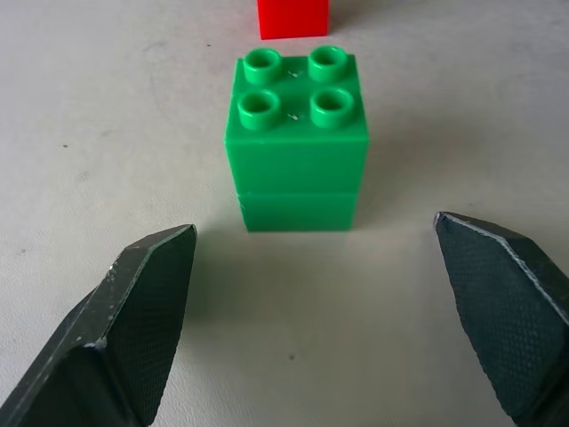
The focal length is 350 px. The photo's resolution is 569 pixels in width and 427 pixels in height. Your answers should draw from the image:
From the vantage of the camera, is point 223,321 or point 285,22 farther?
point 285,22

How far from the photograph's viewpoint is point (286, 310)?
9.1 cm

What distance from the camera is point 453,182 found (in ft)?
0.352

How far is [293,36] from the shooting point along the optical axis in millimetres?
153

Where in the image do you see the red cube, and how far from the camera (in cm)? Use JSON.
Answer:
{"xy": [292, 17], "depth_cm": 14.6}

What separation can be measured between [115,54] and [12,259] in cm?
10.0

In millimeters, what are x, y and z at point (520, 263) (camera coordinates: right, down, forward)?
(45, 9, 66)

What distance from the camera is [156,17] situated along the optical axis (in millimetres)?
170

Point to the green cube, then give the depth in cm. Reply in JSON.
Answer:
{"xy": [296, 143], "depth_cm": 7.5}

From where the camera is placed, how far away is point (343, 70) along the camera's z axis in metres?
0.083

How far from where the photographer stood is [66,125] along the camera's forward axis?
0.131 metres

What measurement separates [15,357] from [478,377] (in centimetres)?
11.3

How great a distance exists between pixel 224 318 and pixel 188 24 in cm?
14.2

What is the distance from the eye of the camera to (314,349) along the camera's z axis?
8.6 cm

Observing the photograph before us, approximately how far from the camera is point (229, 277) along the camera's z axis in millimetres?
97

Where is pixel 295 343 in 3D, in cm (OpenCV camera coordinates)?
(0.3, 3.2, 8.7)

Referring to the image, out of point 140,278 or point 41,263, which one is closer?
point 140,278

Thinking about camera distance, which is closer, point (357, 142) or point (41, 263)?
point (357, 142)

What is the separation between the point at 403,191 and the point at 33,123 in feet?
0.453
